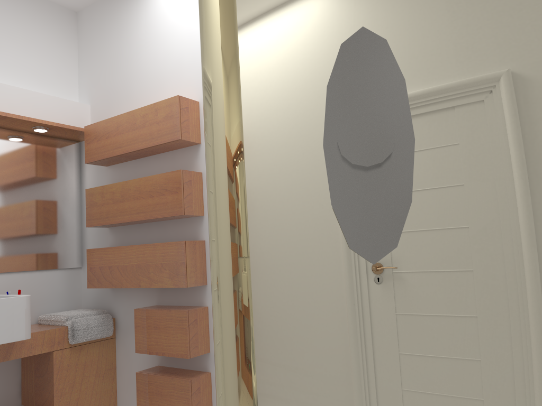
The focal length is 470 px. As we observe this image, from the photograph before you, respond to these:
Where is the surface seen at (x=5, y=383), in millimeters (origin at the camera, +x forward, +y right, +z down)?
(2764, -1566, 1061)

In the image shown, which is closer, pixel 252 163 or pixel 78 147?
pixel 252 163

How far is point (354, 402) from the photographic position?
8.2 inches

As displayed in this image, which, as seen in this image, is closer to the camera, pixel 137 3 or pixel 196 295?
pixel 196 295

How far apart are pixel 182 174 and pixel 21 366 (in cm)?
158

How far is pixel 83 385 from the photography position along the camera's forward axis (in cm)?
279

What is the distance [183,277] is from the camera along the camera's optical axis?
245cm

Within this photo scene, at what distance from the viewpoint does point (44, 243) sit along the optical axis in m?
3.04

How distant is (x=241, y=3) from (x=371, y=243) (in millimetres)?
135

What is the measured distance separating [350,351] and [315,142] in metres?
0.10

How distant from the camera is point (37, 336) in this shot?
8.50ft

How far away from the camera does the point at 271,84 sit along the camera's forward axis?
0.75 feet

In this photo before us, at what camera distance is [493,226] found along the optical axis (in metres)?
0.21

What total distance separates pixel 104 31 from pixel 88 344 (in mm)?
2081

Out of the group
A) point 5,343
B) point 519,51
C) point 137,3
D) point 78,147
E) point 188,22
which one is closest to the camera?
point 519,51

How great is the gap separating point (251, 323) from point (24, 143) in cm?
323

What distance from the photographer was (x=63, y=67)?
3299 mm

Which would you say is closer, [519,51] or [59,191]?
[519,51]

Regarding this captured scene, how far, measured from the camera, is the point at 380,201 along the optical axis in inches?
8.2

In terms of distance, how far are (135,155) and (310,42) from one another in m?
2.76

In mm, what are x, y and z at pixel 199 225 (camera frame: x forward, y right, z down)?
(2629, -399, 126)

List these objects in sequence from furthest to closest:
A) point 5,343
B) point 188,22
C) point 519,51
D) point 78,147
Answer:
point 78,147 → point 188,22 → point 5,343 → point 519,51

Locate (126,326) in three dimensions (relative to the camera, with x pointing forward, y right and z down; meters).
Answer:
(2.94, -0.90, 0.77)
